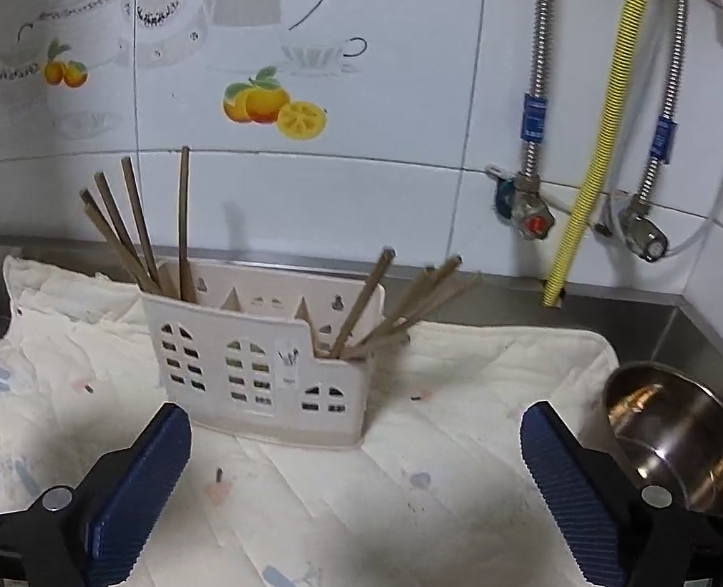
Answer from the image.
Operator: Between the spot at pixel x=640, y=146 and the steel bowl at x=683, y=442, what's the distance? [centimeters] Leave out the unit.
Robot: 31
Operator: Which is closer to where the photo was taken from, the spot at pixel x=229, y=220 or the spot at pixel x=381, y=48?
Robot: spot at pixel x=381, y=48
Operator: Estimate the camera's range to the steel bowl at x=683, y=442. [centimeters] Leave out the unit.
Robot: 35
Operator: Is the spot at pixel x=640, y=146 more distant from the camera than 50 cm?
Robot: no
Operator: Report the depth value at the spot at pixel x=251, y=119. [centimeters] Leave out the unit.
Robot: 39
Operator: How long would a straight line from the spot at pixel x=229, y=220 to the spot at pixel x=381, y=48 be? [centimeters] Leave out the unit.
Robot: 23
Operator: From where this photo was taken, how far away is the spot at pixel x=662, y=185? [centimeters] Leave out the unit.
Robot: 39
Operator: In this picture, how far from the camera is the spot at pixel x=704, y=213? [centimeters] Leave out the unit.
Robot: 40
